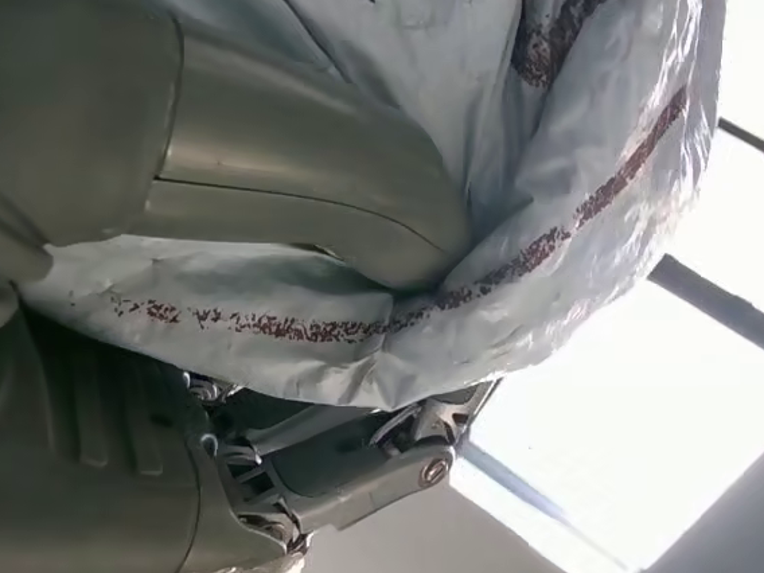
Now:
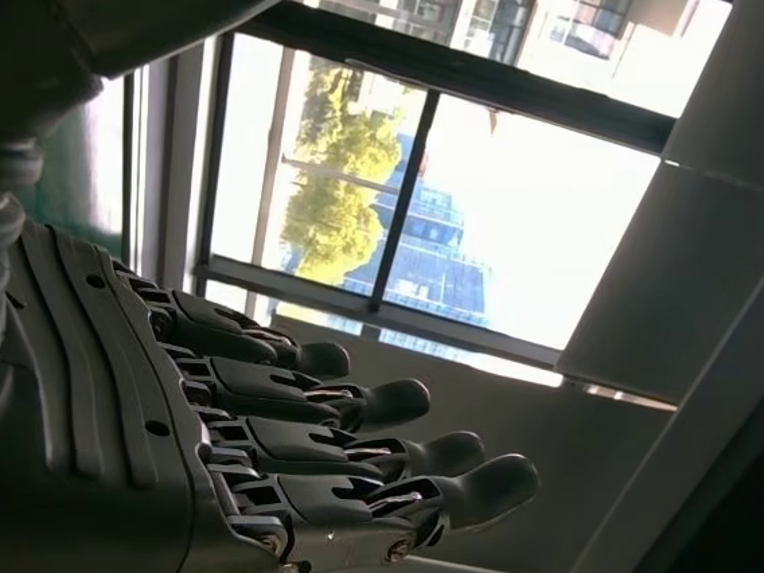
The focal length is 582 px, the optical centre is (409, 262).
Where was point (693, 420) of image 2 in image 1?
out of view
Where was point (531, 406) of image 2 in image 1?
out of view
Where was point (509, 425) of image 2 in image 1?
out of view
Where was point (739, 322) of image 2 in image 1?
out of view
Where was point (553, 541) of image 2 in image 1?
out of view
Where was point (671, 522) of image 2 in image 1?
out of view
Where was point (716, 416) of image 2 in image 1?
out of view
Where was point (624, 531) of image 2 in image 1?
out of view
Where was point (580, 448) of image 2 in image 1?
out of view
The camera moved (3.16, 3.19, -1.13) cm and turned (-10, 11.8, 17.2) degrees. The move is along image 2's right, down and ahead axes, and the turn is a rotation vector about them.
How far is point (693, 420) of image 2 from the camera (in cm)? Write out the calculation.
Same point in image 1: out of view, so can't triangulate
Estimated depth ≈ 273.0 cm
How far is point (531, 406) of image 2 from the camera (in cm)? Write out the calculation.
Same point in image 1: out of view, so can't triangulate
Estimated depth ≈ 290.6 cm
